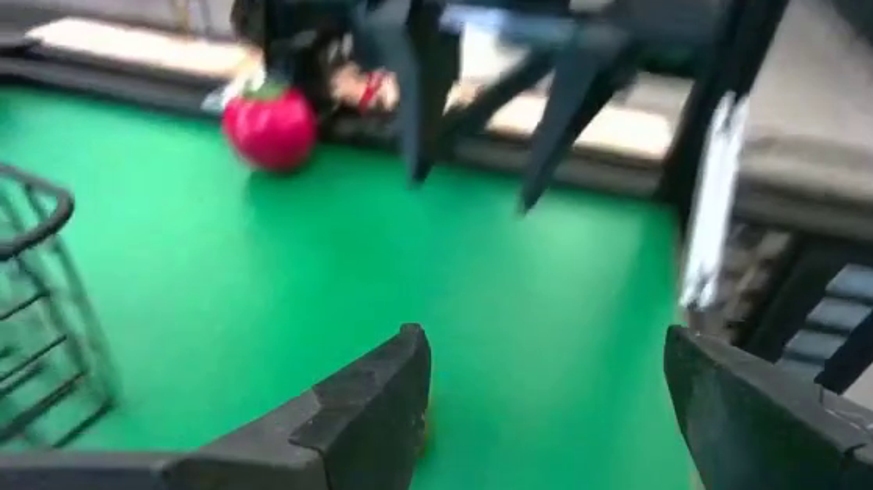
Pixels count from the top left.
Prompt: Can the hand, opened 100 mm, get around the red tomato at (x=269, y=117)? (yes/no)
Response: yes

